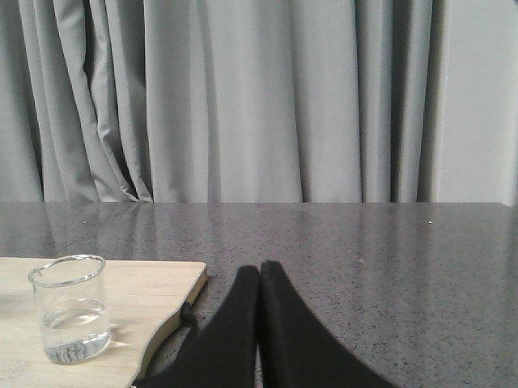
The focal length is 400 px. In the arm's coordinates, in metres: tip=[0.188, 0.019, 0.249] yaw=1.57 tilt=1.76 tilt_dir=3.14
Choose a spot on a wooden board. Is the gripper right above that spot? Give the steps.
Wooden board: pixel (146, 291)
Going straight down, the gripper lands: below the picture
Offset right in the picture ~ -0.114 m
Offset up in the picture ~ 0.243 m
Picture right, in the arm's axes = (cos(yaw), sin(yaw)) = (cos(1.57), sin(1.57)) = (0.001, 1.000)
Picture up, in the arm's axes = (-sin(yaw), cos(yaw)) = (-1.000, 0.001)
Move = offset right * picture right + offset up * picture up = -0.114 * (0.001, 1.000) + 0.243 * (-1.000, 0.001) = (-0.243, -0.114) m
Target = tip + move = (0.188, 0.019) + (-0.243, -0.114) = (-0.055, -0.095) m
Distance to move = sqrt((-0.243)**2 + (-0.114)**2) = 0.268 m
Lined up (within 0.02 m)? 0.268 >= 0.02, so no
